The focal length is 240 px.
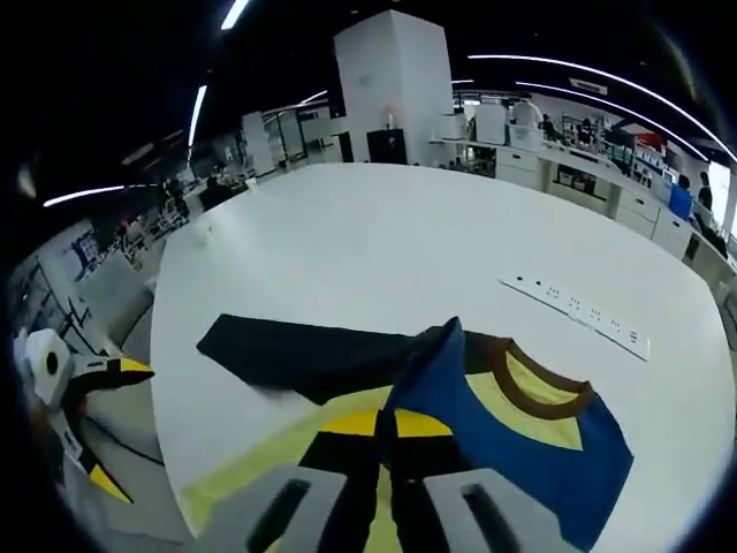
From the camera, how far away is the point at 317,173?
1.23 meters

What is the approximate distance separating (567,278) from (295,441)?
1.578 feet

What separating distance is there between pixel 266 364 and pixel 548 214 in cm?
74.6

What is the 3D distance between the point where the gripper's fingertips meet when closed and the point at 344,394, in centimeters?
14.3

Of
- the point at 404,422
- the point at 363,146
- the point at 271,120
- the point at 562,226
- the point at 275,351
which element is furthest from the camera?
the point at 271,120

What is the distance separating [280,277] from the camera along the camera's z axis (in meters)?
0.45

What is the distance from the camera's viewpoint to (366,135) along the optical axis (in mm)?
2176

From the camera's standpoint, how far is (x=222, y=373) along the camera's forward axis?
11.17 inches

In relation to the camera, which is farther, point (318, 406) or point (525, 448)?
point (318, 406)

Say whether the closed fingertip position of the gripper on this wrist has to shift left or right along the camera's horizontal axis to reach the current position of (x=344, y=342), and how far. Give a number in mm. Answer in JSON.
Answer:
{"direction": "left", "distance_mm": 57}

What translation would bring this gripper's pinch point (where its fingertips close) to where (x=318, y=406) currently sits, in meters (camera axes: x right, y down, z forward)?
(-0.080, 0.067, 0.116)

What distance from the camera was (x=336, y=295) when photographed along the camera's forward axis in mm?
383

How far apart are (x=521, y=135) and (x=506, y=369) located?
215.3 cm

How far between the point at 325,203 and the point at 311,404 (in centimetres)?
67.5

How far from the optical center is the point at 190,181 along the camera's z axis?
138.39 inches

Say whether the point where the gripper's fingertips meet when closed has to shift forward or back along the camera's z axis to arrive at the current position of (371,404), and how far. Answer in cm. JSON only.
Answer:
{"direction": "forward", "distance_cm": 10.8}

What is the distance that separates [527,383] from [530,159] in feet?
6.82

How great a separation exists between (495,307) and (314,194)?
80.2 cm

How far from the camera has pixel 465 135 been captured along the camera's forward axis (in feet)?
6.29

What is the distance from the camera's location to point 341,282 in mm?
406

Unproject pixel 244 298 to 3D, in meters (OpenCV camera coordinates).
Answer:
(-0.257, 0.006, 0.408)

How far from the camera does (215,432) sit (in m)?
0.21

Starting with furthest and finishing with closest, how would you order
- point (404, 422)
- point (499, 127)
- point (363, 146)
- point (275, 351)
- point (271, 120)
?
point (271, 120)
point (363, 146)
point (499, 127)
point (275, 351)
point (404, 422)

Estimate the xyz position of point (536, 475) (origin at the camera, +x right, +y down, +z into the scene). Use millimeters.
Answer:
(136, 157, 136)

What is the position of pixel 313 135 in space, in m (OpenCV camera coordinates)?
(-1.608, -3.852, 4.745)

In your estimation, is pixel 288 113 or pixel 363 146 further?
pixel 288 113
